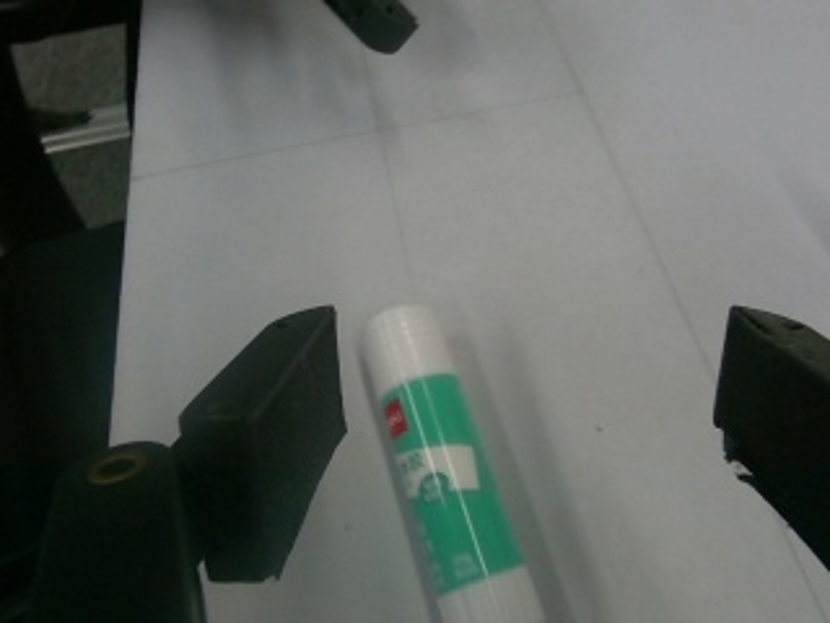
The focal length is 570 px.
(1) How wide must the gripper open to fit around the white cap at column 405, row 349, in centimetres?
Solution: 2.4 cm
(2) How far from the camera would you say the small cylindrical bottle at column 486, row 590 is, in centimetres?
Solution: 13.8 cm
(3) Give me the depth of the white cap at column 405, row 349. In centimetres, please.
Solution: 16.7 cm
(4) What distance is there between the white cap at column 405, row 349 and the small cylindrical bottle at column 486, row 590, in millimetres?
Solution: 69 mm
